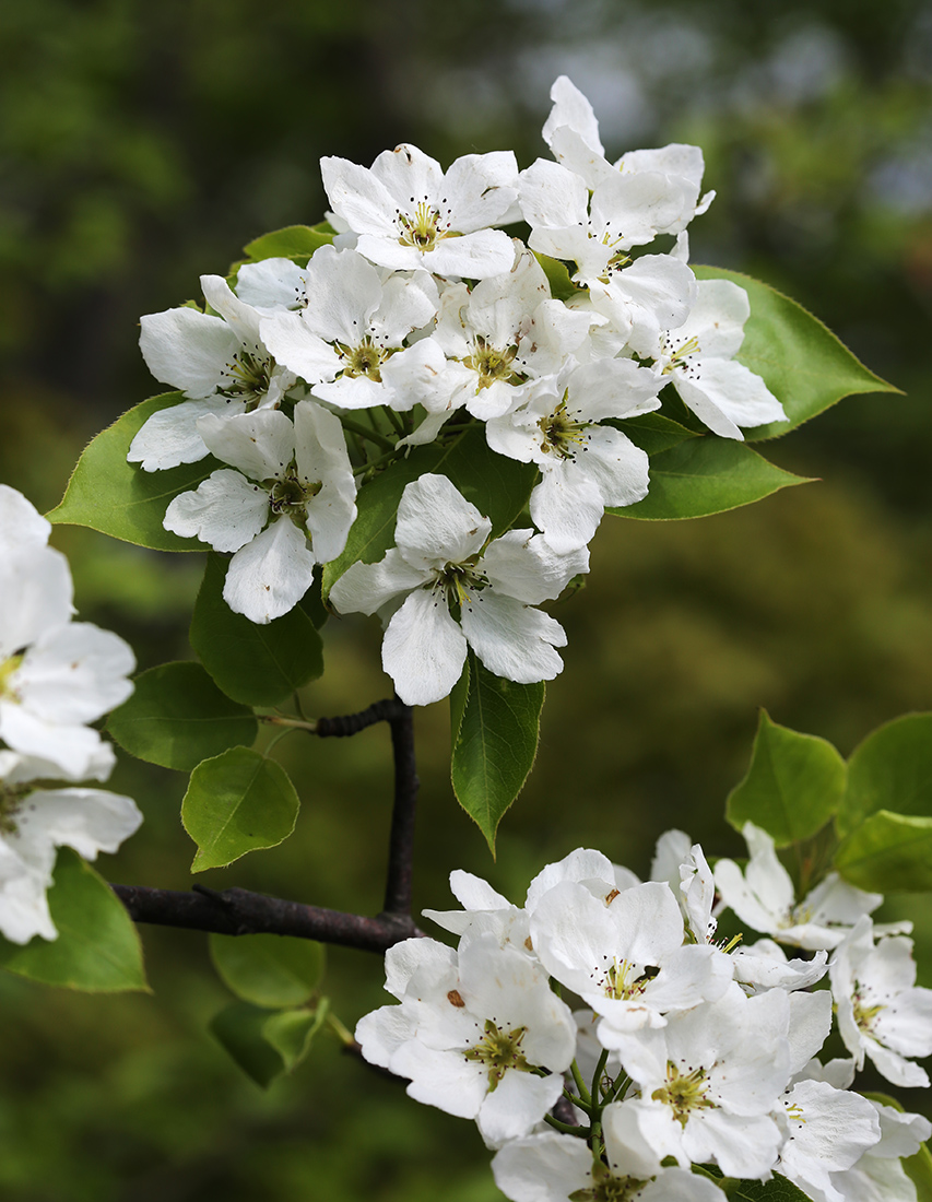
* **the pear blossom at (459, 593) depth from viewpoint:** 0.257 m
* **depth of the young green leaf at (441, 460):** 0.257 m
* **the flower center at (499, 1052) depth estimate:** 0.240 m
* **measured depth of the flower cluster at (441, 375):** 0.242 m
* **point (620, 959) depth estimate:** 0.242 m
